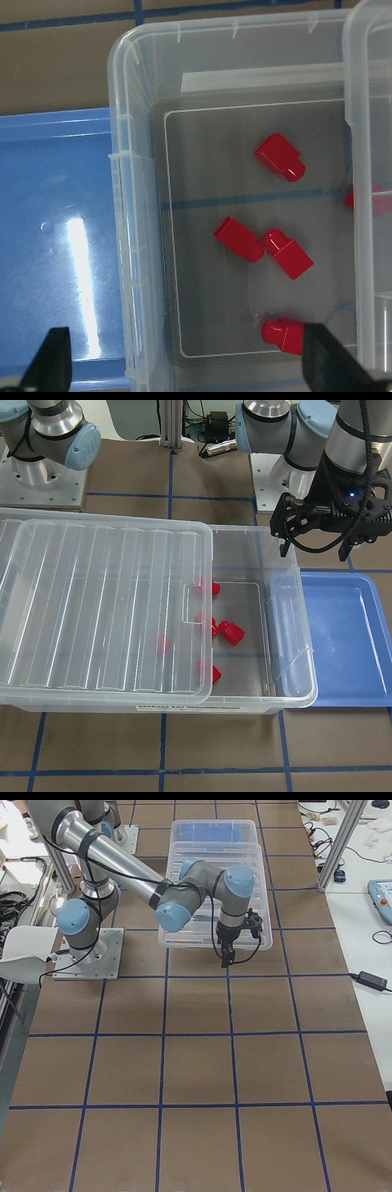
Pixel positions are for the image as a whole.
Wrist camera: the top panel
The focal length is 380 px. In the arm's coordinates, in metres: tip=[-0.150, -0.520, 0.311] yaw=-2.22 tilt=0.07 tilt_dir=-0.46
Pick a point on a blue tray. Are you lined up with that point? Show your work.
Blue tray: pixel (15, 246)
Going straight down, the gripper lands at: (168, 235)
Error right in the picture ≈ -0.193 m
Error up in the picture ≈ -0.012 m
Picture right, in the arm's axes = (cos(yaw), sin(yaw)) = (cos(-2.22), sin(-2.22)) = (-0.605, -0.797)
Picture up, in the arm's axes = (-sin(yaw), cos(yaw)) = (0.797, -0.605)
Move = error right × picture right + error up × picture up = -0.193 × (-0.605, -0.797) + (-0.012) × (0.797, -0.605) = (0.107, 0.161) m
Goal = tip + move = (-0.150, -0.520) + (0.107, 0.161) = (-0.043, -0.359) m
Distance to move = √(0.107² + 0.161²) = 0.193 m
Lined up (within 0.02 m)? 0.193 ≥ 0.02, so no
